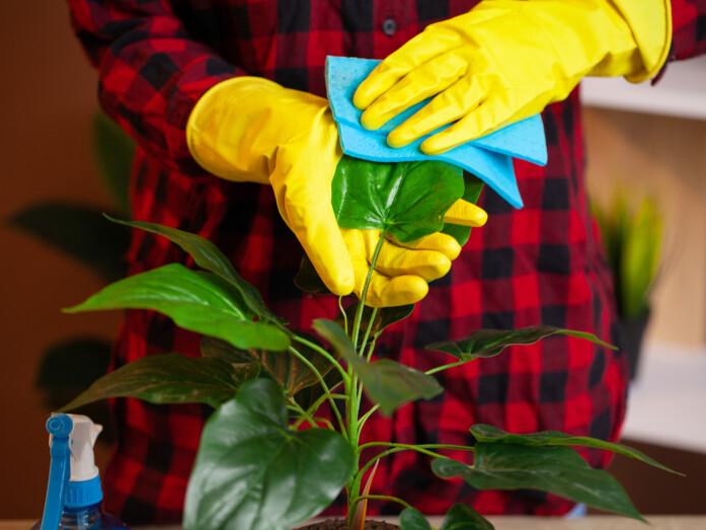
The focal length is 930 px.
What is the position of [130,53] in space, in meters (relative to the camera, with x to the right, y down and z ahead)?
(-0.21, -0.20, 0.90)

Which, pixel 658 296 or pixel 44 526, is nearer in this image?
pixel 44 526

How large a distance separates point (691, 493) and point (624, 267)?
1.87ft

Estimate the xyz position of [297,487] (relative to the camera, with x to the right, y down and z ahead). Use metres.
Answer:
(-0.03, 0.10, 0.43)

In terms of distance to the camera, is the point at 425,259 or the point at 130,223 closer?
the point at 130,223

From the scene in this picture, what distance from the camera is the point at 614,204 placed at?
5.07 feet

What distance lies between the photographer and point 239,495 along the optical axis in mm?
426

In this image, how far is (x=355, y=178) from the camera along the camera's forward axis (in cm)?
64

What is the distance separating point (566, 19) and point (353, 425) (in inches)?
18.3

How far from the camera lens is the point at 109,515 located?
60 cm

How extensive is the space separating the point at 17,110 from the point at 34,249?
0.26 m

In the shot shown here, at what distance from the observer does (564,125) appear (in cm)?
98

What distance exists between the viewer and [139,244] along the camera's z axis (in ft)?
3.30

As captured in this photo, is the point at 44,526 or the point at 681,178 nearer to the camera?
the point at 44,526

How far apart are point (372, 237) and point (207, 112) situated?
0.21 metres

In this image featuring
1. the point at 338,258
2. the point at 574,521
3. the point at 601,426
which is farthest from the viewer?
the point at 601,426

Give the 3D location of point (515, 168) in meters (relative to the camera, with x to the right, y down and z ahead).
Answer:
(0.16, -0.10, 0.93)

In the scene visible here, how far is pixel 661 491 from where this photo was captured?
1.81m

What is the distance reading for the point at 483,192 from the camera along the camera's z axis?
3.00 ft

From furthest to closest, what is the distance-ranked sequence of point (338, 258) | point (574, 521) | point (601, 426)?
point (601, 426) → point (574, 521) → point (338, 258)

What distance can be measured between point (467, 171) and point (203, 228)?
1.12ft

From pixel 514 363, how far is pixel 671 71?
2.11 ft

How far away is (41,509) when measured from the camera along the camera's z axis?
1766 mm
